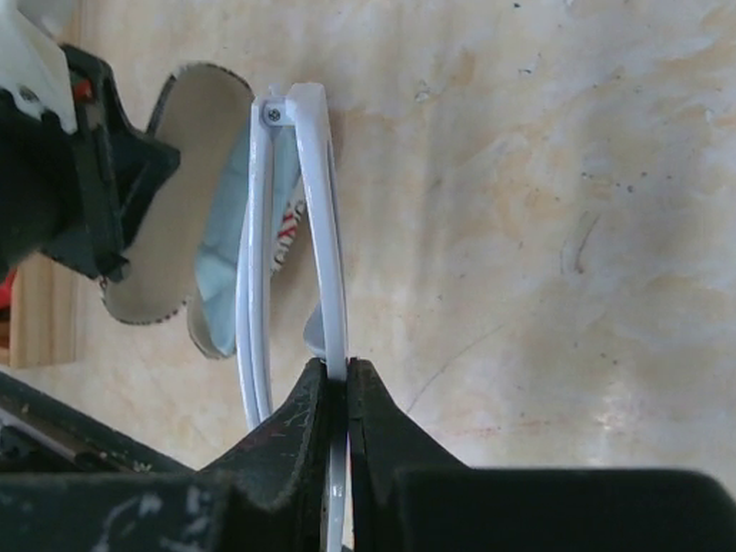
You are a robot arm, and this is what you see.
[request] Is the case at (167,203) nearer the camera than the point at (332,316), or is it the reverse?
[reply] That's the point at (332,316).
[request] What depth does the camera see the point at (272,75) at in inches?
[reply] About 14.9 in.
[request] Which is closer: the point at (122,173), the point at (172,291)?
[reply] The point at (122,173) is nearer.
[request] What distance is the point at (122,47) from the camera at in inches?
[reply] Around 19.4 in.
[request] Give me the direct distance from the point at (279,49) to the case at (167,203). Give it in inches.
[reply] It's about 5.5 in.
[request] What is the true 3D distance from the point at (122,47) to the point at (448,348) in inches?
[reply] They're about 15.9 in apart.
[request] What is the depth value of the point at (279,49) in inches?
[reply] It's 14.8 in away.
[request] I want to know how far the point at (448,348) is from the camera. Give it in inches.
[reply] 11.6 in, roughly.
